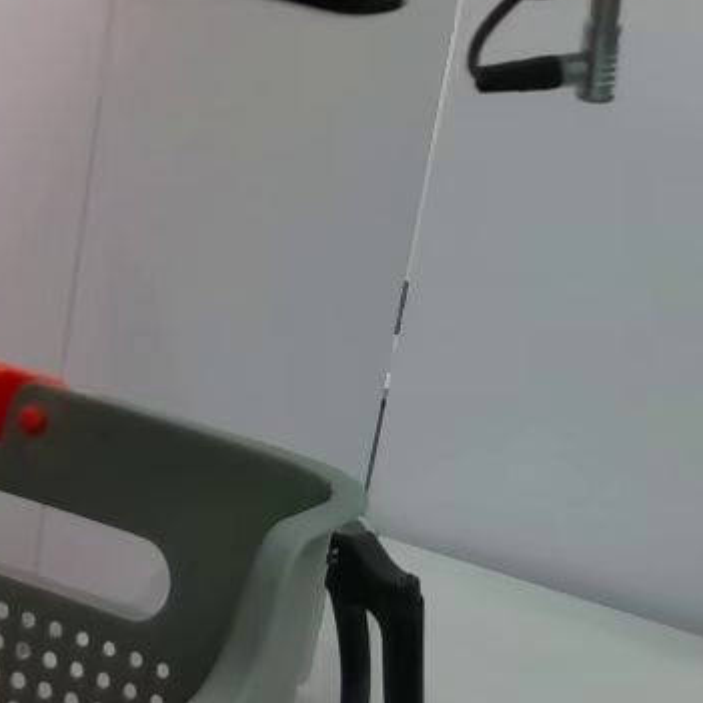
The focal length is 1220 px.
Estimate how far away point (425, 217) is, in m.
0.940
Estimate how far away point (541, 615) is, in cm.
87.3
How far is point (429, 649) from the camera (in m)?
0.763
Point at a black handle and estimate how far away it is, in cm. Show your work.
Location: (365, 579)
Edge pixels: (341, 658), (423, 653)
Span in pixels = sqrt((423 - 341)**2 + (658 - 653)**2) = 82 px
Actual span ~ 3.9 cm
Distance = focal length * actual span / span in pixels = 1220 * 3.9 / 82 = 58.0 cm
